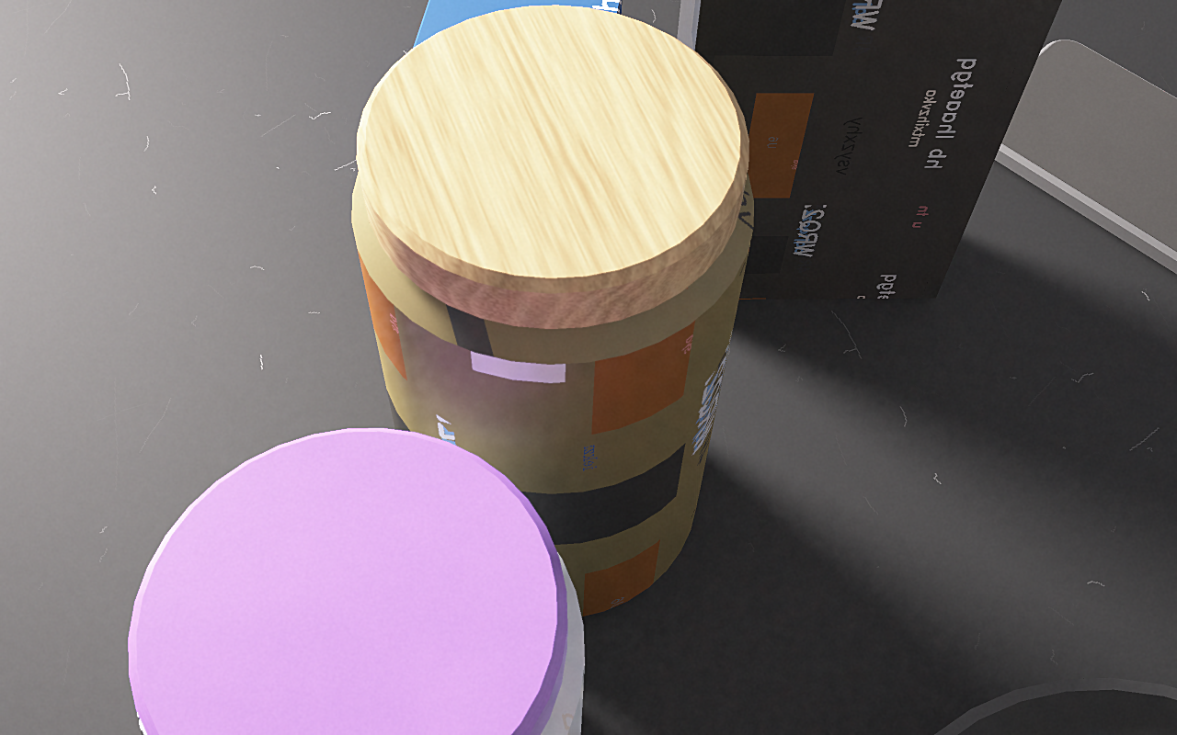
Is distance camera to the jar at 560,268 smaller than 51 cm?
Yep

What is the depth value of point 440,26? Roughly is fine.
44 cm

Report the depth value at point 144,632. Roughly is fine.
23 cm

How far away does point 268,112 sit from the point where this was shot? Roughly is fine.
45 cm

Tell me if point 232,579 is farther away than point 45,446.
Nope

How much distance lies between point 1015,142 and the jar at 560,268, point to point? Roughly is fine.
28 cm

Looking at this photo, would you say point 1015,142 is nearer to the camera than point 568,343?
Nope

